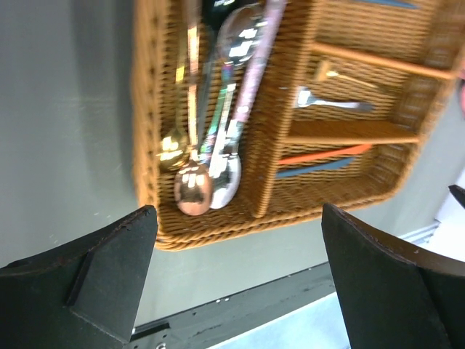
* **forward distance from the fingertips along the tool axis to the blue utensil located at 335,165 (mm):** 193
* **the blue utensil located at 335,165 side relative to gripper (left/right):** right
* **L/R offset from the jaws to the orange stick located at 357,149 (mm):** 176 right
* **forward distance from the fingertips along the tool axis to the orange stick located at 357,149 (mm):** 218
